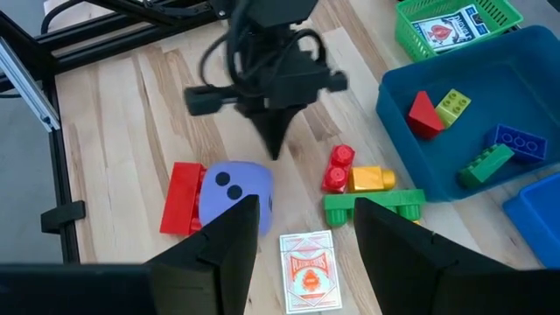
**The card deck at [311, 288]: lateral and vertical shift needed to align the TCP?**
Right 27 millimeters and down 208 millimeters.

**How far must I push the gripper forward so the fingertips line up with the green brick at [479, 170]?**
~241 millimeters.

**Can you confirm the yellow brick at [372, 178] lies to the right of the end effector? True or false?**
True.

**how far is the yellow brick at [372, 178] in front of gripper along the direction its pointing**
~241 millimeters.

**From the fingertips, how far forward (along the gripper axis) is the card deck at [311, 288]?**
~167 millimeters.

**What is the lateral distance, with direction, from the gripper tips to the green brick at [479, 170]?**
Right 247 millimeters.

